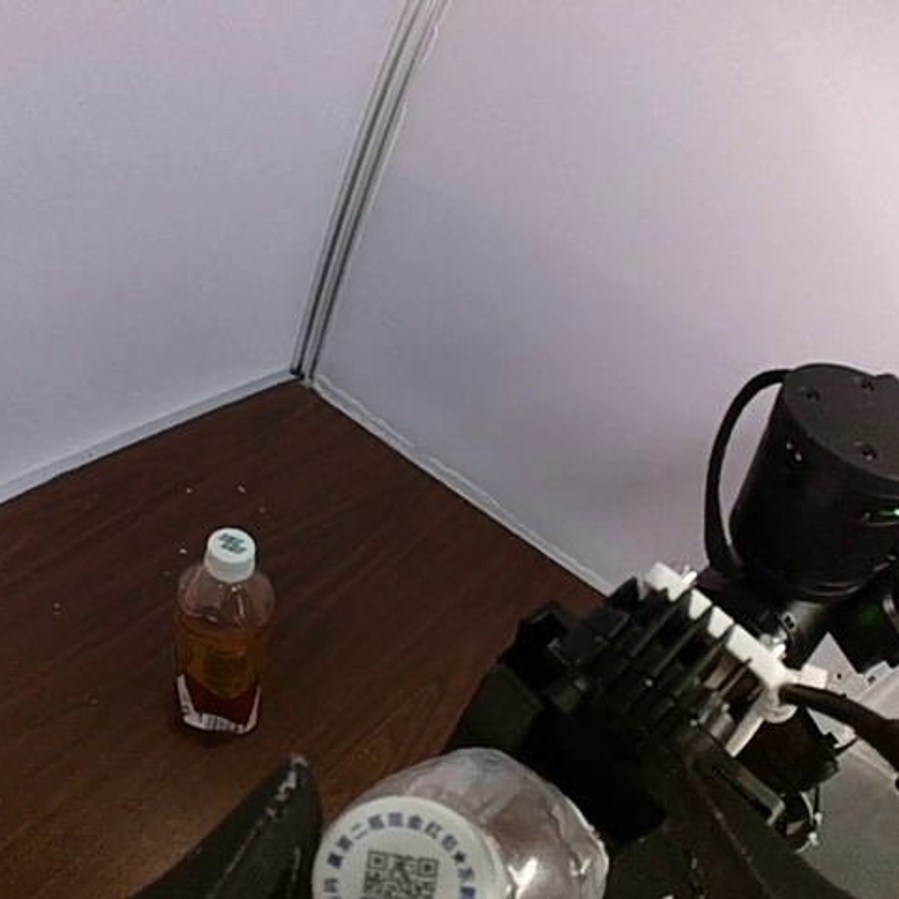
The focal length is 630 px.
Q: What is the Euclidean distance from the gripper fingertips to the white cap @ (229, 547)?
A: The fingertips are 0.301 metres from the white cap @ (229, 547).
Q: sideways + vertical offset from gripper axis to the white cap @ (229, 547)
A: The sideways and vertical offset from the gripper's axis to the white cap @ (229, 547) is 0.157 metres left and 0.101 metres down.
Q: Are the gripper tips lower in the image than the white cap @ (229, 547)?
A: Yes.
